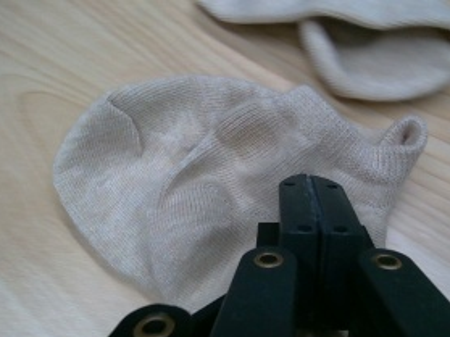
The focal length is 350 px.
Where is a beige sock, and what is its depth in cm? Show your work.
Position in the image: (183, 149)
Endpoints: (78, 227), (358, 128)
Size in the image = √((358 - 78)² + (227 - 128)²) = 297 px
Physical size ≈ 8.4 cm
Depth = focal length × physical size / size in the image = 350 × 8.4 / 297 = 9.9 cm
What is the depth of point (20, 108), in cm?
13.4
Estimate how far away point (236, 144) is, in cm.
9.8
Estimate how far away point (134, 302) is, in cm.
9.7
